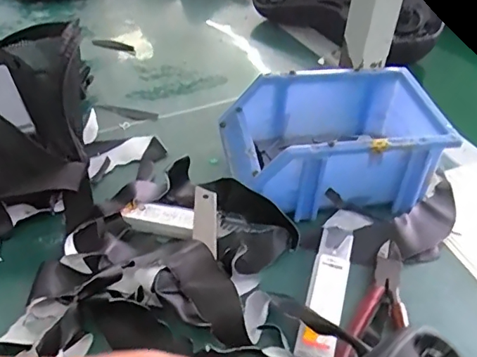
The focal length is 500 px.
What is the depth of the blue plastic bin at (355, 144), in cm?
44.2
